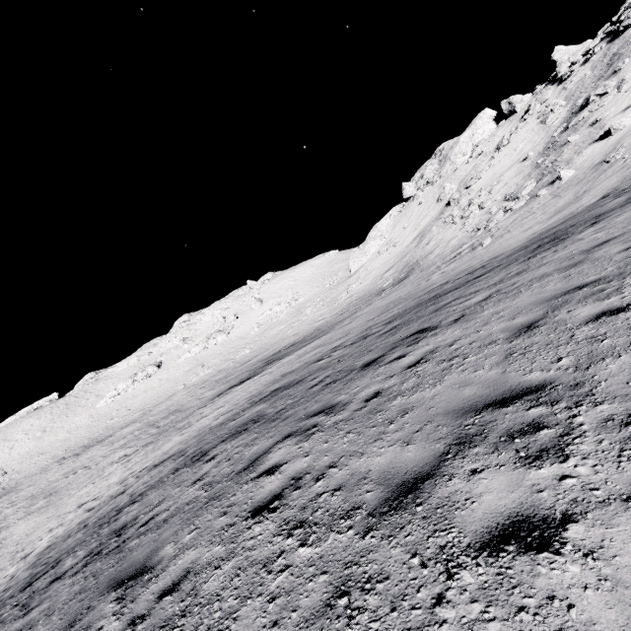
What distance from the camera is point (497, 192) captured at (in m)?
32.5

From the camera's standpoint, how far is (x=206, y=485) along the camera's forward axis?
22.6 ft

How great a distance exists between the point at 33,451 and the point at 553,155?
7916 cm

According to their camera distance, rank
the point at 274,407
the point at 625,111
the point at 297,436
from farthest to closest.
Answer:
the point at 625,111 → the point at 274,407 → the point at 297,436

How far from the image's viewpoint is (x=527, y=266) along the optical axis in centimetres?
1080

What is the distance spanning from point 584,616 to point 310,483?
125 inches

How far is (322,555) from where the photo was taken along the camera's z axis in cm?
298

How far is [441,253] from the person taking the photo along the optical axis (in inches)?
1309

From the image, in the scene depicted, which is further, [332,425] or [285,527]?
[332,425]

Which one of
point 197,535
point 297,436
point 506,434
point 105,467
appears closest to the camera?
point 506,434

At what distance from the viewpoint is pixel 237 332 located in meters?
64.4

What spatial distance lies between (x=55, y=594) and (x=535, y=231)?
79.6 ft

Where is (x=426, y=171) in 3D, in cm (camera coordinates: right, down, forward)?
(2004, -2610, 5700)

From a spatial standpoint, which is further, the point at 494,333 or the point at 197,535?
the point at 494,333

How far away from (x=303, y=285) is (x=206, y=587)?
6537cm

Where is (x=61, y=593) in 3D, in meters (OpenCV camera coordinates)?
(-4.88, 5.33, 6.06)

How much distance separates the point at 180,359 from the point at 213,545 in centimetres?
6574

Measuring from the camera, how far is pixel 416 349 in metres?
7.86

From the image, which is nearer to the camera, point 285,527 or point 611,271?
point 285,527

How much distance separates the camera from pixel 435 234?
3928cm

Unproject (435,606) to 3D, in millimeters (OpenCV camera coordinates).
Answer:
(771, 1876, 2031)

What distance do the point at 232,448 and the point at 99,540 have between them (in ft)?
13.2

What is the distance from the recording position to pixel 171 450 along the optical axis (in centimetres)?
1577
